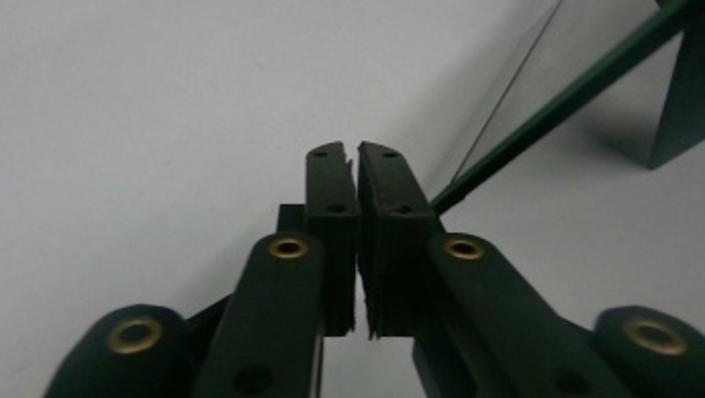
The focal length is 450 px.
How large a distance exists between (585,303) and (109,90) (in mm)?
189

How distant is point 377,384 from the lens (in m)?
0.119

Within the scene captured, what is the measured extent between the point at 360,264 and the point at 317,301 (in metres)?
0.035

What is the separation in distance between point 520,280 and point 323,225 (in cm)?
3.4

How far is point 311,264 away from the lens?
0.238ft

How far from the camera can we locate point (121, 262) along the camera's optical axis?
126 mm

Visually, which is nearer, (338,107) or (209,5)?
(338,107)

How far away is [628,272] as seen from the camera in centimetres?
16.1

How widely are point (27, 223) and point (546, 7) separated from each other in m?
0.299

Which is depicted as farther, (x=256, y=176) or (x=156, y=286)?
(x=256, y=176)

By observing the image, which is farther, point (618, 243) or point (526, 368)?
point (618, 243)

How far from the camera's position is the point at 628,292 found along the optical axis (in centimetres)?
15.5

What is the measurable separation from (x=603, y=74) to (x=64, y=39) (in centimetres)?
20.2

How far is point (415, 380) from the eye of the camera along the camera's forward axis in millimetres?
122

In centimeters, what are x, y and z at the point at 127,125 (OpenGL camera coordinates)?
(-8.3, 2.7, -15.9)

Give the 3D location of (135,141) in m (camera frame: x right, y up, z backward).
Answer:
(-0.078, 0.021, -0.155)

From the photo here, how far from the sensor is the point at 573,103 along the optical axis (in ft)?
0.297

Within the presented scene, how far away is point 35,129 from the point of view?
150 millimetres

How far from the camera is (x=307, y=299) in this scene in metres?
0.065

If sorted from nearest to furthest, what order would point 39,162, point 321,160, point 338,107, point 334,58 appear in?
point 321,160 → point 39,162 → point 338,107 → point 334,58

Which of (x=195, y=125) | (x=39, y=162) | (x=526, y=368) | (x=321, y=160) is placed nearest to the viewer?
(x=526, y=368)

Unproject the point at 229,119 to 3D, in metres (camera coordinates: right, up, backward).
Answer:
(-0.048, 0.031, -0.171)

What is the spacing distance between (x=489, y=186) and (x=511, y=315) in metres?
0.118
